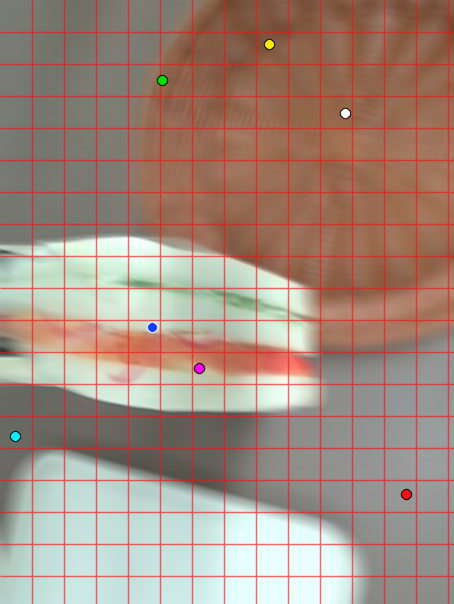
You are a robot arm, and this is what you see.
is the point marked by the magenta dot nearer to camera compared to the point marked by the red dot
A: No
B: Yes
B
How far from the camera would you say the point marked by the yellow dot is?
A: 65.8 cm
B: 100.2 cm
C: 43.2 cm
C
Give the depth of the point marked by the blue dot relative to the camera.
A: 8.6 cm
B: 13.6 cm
B
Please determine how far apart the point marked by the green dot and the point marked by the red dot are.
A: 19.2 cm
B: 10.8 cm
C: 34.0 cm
C
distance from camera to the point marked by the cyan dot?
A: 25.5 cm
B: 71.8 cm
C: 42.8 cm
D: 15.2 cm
C
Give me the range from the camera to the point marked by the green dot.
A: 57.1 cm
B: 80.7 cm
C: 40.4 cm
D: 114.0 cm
C
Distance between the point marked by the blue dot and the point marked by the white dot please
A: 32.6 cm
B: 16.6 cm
A
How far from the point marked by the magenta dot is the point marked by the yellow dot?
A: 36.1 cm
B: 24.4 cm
A
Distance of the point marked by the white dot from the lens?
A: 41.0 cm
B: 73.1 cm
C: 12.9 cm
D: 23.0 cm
A
